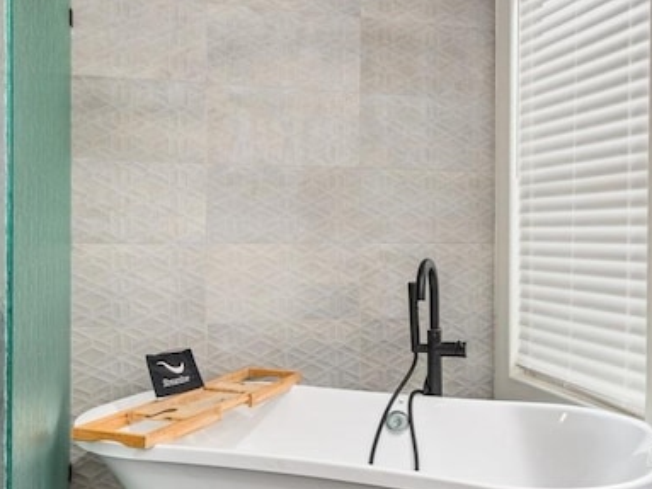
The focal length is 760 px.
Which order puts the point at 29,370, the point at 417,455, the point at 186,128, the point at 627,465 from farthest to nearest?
the point at 186,128 > the point at 417,455 > the point at 627,465 > the point at 29,370

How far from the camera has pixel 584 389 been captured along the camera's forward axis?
245 cm

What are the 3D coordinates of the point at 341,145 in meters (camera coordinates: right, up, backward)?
(0.06, 0.39, -3.01)

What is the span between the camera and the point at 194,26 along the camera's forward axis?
9.49 feet

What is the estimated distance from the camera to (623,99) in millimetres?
2237

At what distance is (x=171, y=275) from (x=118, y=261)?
19 centimetres

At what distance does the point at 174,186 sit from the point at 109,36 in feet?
1.92

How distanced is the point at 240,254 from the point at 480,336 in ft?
3.40

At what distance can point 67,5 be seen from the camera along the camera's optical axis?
2.57 metres

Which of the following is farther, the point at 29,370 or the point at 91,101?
the point at 91,101

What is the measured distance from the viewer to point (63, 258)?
7.96 ft

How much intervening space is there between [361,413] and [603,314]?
2.84 ft

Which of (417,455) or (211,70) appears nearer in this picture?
(417,455)

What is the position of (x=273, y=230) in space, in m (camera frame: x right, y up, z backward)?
(-0.20, 0.05, -2.96)

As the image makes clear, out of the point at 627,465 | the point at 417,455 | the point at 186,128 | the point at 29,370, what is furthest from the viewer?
the point at 186,128

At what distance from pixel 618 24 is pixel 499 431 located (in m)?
1.31

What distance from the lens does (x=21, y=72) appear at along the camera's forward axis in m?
1.41

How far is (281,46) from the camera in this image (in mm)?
2965

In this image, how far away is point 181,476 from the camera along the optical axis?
209cm

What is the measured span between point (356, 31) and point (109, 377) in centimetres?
161

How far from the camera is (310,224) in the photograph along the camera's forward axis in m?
2.99

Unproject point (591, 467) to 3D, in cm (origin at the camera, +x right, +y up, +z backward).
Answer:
(75, -63, -211)

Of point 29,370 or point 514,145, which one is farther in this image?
point 514,145
